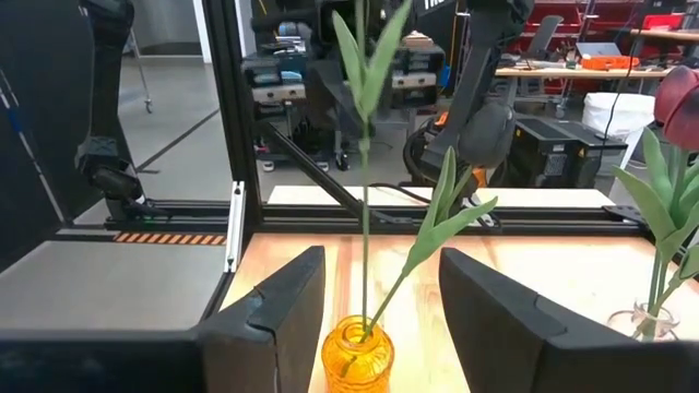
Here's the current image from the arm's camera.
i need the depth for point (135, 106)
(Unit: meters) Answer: 4.013 m.
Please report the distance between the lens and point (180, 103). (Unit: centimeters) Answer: 416.1 cm.
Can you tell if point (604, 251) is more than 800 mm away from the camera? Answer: No.
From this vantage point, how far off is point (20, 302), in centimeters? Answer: 159.3 cm.
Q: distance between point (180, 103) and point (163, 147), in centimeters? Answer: 127.6 cm.
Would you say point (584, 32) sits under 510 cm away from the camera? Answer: Yes.
